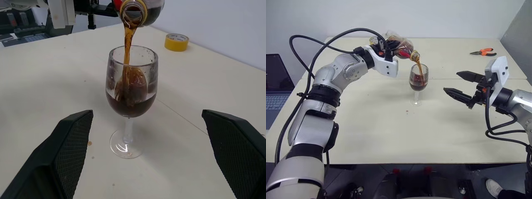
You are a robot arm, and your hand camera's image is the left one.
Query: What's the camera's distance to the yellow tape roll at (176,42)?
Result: Roughly 62.2 centimeters.
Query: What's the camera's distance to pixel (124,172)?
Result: Roughly 25.9 centimeters.
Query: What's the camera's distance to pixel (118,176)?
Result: Roughly 25.3 centimeters.
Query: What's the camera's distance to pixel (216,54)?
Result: Roughly 64.3 centimeters.
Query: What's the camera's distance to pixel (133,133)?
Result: Roughly 32.0 centimeters.
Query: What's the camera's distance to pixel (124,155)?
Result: Roughly 28.3 centimeters.
